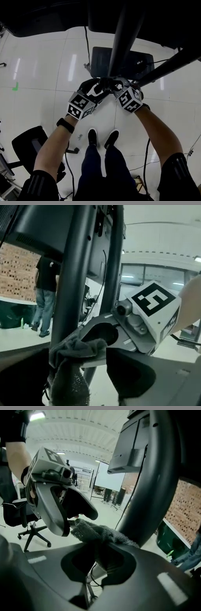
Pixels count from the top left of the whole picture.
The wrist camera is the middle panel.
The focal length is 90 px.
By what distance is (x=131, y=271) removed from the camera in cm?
381.1

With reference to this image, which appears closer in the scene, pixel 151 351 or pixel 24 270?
pixel 151 351

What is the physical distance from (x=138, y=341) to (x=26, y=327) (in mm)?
2133

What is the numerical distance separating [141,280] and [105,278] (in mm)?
3837

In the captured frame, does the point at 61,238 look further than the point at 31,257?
No

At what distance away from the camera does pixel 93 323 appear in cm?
16.9

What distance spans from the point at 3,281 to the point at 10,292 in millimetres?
337

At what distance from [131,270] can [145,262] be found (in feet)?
2.23

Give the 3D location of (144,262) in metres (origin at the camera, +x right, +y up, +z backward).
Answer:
(1.879, 1.762, -3.474)

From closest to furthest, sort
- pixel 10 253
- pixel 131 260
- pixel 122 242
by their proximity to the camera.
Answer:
pixel 122 242
pixel 10 253
pixel 131 260

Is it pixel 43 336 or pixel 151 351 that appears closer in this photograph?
pixel 151 351

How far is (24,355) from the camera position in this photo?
47mm

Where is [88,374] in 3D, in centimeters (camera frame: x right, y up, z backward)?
(-4.1, -33.3, -36.5)

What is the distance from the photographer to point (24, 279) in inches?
67.68

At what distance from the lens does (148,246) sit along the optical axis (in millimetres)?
2745

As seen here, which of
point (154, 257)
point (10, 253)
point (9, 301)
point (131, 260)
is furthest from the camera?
point (131, 260)

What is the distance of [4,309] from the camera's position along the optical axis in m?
1.03

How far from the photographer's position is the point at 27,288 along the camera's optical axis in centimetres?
182.1

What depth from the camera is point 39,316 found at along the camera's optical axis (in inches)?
60.51

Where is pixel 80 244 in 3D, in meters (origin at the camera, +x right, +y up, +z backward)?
(-0.034, 0.119, -0.150)

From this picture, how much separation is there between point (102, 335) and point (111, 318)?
0.04m

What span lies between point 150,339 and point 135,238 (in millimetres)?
3341

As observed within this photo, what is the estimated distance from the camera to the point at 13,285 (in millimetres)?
1485
